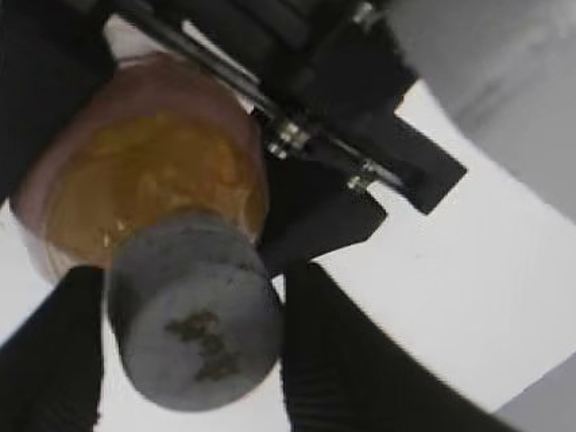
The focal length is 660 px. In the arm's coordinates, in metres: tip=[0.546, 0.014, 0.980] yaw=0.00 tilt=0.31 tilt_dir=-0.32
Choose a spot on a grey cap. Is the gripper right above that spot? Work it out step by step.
Grey cap: pixel (196, 319)
Going straight down, the gripper lands at: (196, 317)
Offset right in the picture ≈ -0.005 m
Offset up in the picture ≈ 0.013 m
Picture right, in the arm's axes = (cos(yaw), sin(yaw)) = (cos(0.00), sin(0.00)) = (1.000, 0.000)
Picture up, in the arm's axes = (-sin(yaw), cos(yaw)) = (0.000, 1.000)
Move = offset right × picture right + offset up × picture up = -0.005 × (1.000, 0.000) + 0.013 × (0.000, 1.000) = (-0.005, 0.013) m
Goal = tip + move = (0.546, 0.014) + (-0.005, 0.013) = (0.541, 0.027) m
Distance to move = √((-0.005)² + 0.013²) = 0.014 m
Lined up (within 0.02 m)? 0.014 < 0.02, so yes
